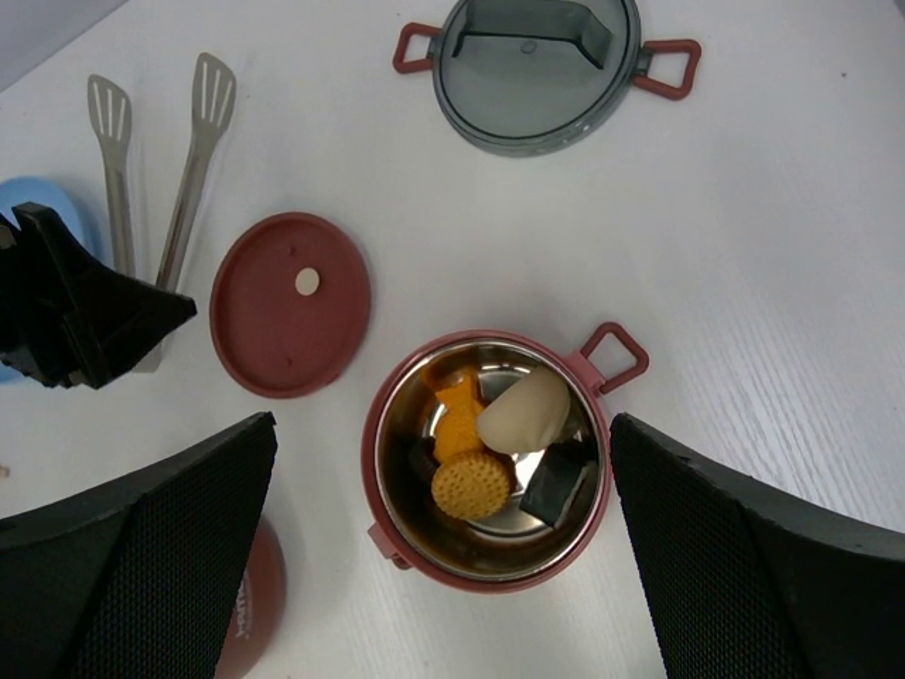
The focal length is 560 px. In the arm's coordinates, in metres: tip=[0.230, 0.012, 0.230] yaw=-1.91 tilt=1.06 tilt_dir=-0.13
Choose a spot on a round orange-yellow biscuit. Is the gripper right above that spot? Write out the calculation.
Round orange-yellow biscuit: pixel (470, 487)
Where the gripper would land: (548, 424)
Error right in the picture ≈ -0.053 m
Error up in the picture ≈ -0.038 m
Picture right, in the arm's axes = (cos(yaw), sin(yaw)) = (cos(-1.91), sin(-1.91)) = (-0.333, -0.943)
Picture up, in the arm's axes = (-sin(yaw), cos(yaw)) = (0.943, -0.333)
Move = error right × picture right + error up × picture up = -0.053 × (-0.333, -0.943) + (-0.038) × (0.943, -0.333) = (-0.018, 0.063) m
New position = tip + move = (0.230, 0.012) + (-0.018, 0.063) = (0.212, 0.075) m
Distance to move = √((-0.018)² + 0.063²) = 0.066 m
Lined up (within 0.02 m)? 0.066 ≥ 0.02, so no
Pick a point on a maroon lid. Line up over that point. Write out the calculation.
Maroon lid: pixel (290, 300)
Where the gripper would land: (548, 424)
Error right in the picture ≈ -0.208 m
Error up in the picture ≈ 0.096 m
Picture right, in the arm's axes = (cos(yaw), sin(yaw)) = (cos(-1.91), sin(-1.91)) = (-0.333, -0.943)
Picture up, in the arm's axes = (-sin(yaw), cos(yaw)) = (0.943, -0.333)
Move = error right × picture right + error up × picture up = -0.208 × (-0.333, -0.943) + 0.096 × (0.943, -0.333) = (0.160, 0.164) m
New position = tip + move = (0.230, 0.012) + (0.160, 0.164) = (0.390, 0.176) m
Distance to move = √(0.160² + 0.164²) = 0.229 m
Lined up to begin with (within 0.02 m)? 0.229 ≥ 0.02, so no
